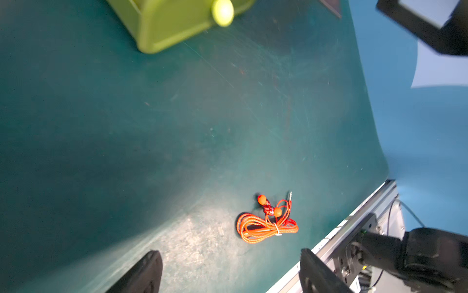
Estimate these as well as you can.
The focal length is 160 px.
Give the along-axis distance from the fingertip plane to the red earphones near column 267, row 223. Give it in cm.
The remaining forward travel before the fingers are even with the red earphones near column 267, row 223 is 9.2 cm.

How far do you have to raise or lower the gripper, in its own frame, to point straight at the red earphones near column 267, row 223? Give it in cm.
In the gripper frame, the vertical correction needed to align with the red earphones near column 267, row 223 is 8.6 cm down.

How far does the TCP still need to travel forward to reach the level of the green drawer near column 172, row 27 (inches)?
The remaining forward travel before the fingers are even with the green drawer near column 172, row 27 is 4.8 in.

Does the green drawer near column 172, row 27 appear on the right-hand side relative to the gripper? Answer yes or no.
no

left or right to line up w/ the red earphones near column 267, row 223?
The red earphones near column 267, row 223 lies to the gripper's right.

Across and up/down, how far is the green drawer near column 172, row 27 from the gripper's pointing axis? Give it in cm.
The in-plane displacement from the gripper axis to the green drawer near column 172, row 27 amounts to 5.5 cm left and 11.7 cm up.

